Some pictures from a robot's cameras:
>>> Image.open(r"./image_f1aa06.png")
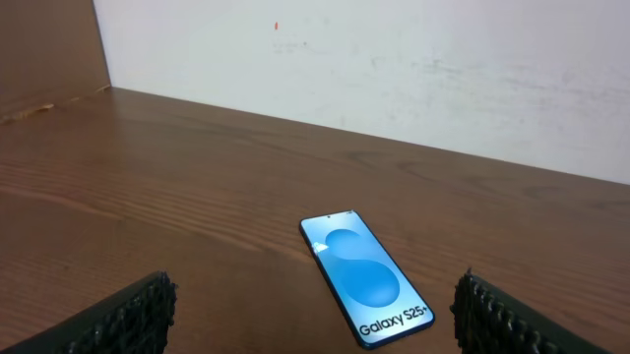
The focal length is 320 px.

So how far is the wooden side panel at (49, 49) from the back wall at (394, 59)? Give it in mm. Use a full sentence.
The distance of the wooden side panel at (49, 49) from the back wall at (394, 59) is about 572 mm.
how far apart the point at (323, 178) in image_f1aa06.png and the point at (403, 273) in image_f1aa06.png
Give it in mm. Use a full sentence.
The straight-line distance between the point at (323, 178) in image_f1aa06.png and the point at (403, 273) in image_f1aa06.png is 191 mm.
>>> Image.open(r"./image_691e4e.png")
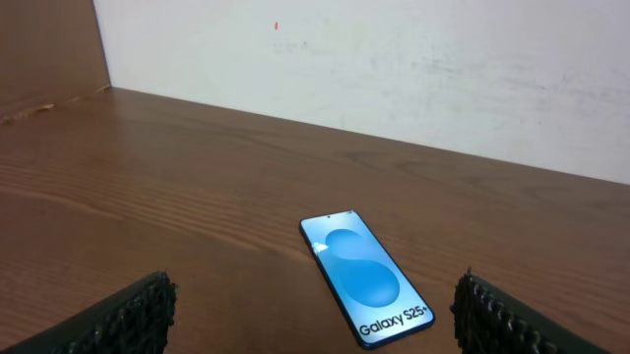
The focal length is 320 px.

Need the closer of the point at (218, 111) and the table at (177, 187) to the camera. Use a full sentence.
Between the point at (218, 111) and the table at (177, 187), the lens is nearest to the table at (177, 187).
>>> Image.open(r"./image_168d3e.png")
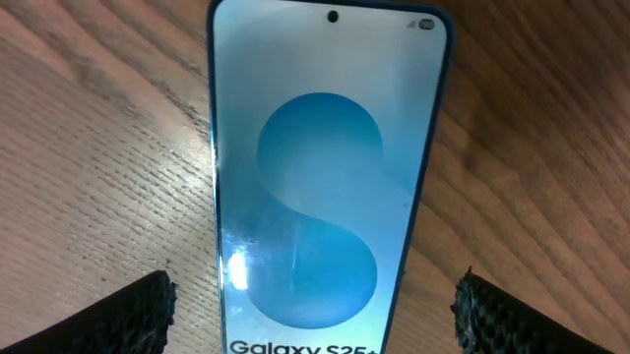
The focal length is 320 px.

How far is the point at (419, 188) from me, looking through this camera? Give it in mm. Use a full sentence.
The estimated depth of the point at (419, 188) from the camera is 116 mm.
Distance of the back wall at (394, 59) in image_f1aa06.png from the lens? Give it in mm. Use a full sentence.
By my estimate, the back wall at (394, 59) in image_f1aa06.png is 536 mm from the camera.
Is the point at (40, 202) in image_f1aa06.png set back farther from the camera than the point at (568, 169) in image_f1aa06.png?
no
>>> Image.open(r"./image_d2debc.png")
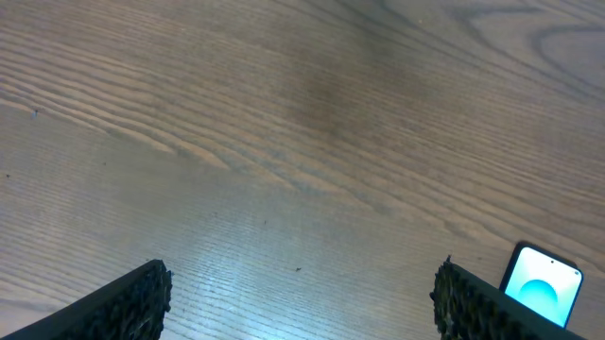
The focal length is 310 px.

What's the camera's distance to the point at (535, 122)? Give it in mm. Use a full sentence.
From where the picture was taken, the point at (535, 122) is about 347 mm away.
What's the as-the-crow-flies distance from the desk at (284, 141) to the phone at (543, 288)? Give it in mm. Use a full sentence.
The straight-line distance between the desk at (284, 141) and the phone at (543, 288) is 317 mm.
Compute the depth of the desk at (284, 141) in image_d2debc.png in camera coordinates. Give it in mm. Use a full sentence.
Seen from the camera, the desk at (284, 141) in image_d2debc.png lies at a depth of 332 mm.
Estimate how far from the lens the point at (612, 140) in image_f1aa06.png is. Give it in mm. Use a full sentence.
The camera is separated from the point at (612, 140) in image_f1aa06.png by 543 mm.
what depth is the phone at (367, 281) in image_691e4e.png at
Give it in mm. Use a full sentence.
Along the camera's viewing axis, the phone at (367, 281) in image_691e4e.png is 301 mm out.
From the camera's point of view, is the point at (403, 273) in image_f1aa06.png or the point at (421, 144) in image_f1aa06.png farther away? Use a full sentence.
Seen from the camera, of the point at (421, 144) in image_f1aa06.png and the point at (403, 273) in image_f1aa06.png the further one is the point at (421, 144) in image_f1aa06.png.
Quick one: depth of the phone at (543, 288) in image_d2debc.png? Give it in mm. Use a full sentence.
Looking through the camera, the phone at (543, 288) in image_d2debc.png is about 323 mm away.
